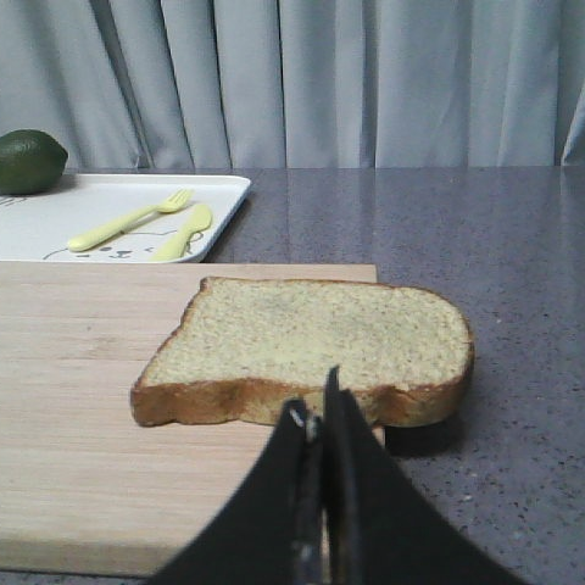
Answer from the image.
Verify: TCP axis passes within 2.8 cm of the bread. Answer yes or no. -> No.
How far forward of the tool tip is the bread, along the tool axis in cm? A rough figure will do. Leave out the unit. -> 14
